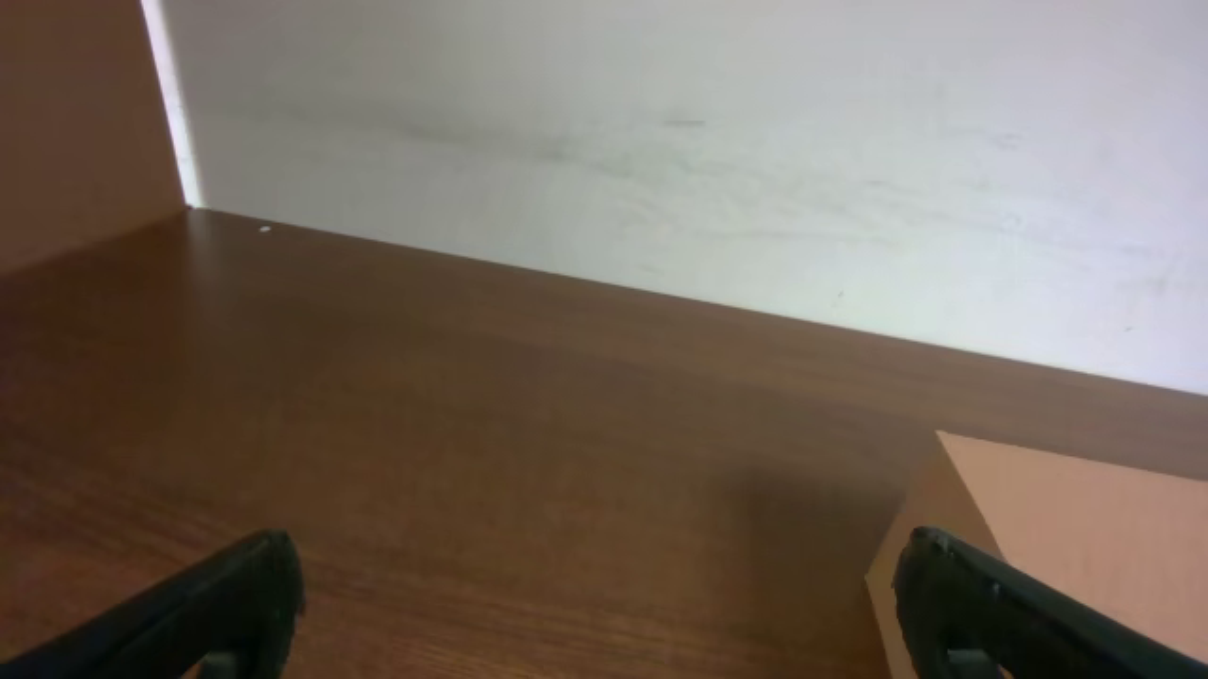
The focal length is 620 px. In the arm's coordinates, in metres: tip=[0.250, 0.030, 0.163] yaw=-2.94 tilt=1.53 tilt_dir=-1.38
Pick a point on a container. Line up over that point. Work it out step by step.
Container: pixel (1093, 529)
Going straight down, the gripper lands: below the image
Offset right in the image ≈ 0.207 m
Offset up in the image ≈ 0.109 m
Image right, in the arm's axes = (cos(yaw), sin(yaw)) = (cos(-2.94), sin(-2.94)) = (-0.980, -0.200)
Image up, in the arm's axes = (-sin(yaw), cos(yaw)) = (0.200, -0.980)
Move = offset right × image right + offset up × image up = 0.207 × (-0.980, -0.200) + 0.109 × (0.200, -0.980) = (-0.181, -0.148) m
Goal = tip + move = (0.250, 0.030) + (-0.181, -0.148) = (0.069, -0.118) m
Length of the move = √((-0.181)² + (-0.148)²) = 0.234 m
Already lined up (within 0.02 m)? 0.234 ≥ 0.02, so no
